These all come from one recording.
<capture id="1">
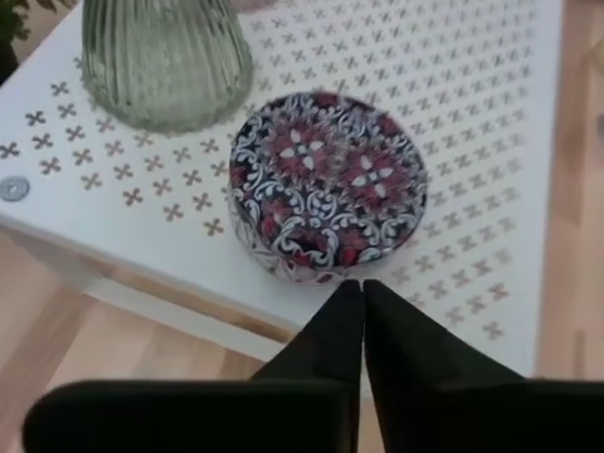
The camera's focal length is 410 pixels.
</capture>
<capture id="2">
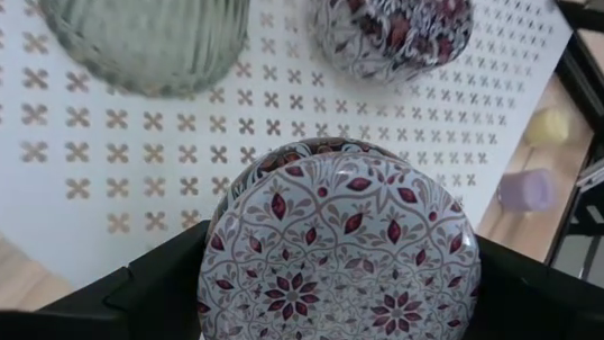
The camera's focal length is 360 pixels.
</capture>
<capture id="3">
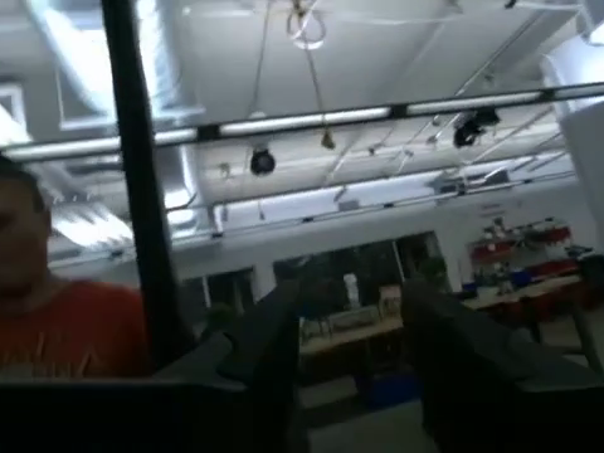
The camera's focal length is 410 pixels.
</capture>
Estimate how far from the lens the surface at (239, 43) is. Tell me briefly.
Somewhere near 2.378 meters.
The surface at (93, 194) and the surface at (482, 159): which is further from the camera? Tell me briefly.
The surface at (482, 159), by depth.
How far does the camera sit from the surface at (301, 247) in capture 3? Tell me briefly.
Roughly 4.345 meters.
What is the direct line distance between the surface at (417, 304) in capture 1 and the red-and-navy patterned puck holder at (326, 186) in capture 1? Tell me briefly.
Approximately 0.059 meters.
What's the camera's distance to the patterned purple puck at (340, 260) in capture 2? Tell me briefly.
Maybe 0.070 meters.
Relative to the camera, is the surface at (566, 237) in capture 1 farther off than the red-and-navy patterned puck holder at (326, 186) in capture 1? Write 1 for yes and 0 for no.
1
